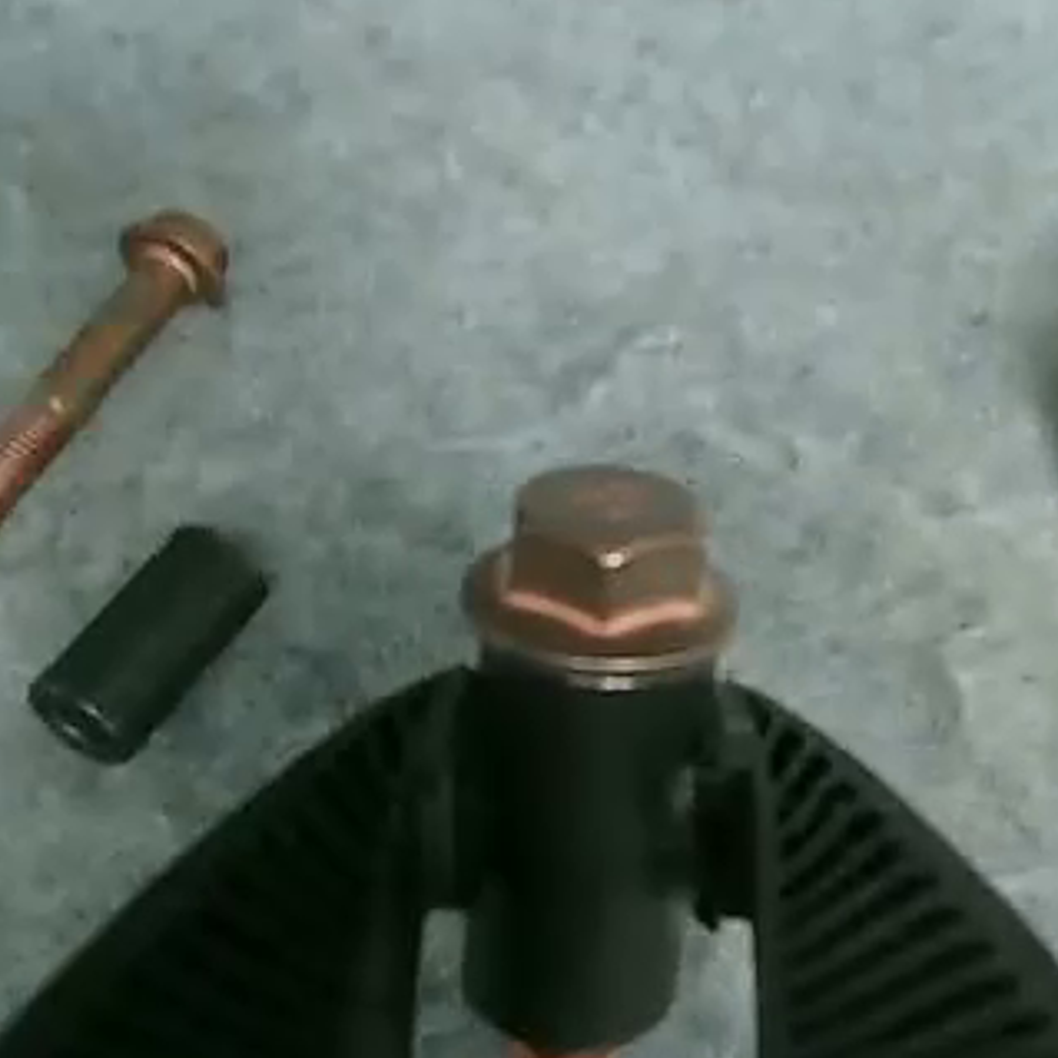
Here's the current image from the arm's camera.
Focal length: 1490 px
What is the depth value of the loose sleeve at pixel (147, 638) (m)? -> 0.219 metres.
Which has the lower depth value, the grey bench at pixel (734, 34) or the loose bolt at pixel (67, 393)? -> The loose bolt.
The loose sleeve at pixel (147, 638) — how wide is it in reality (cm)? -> 1.8 centimetres.
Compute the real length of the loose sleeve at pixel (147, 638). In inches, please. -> 1.5 inches.
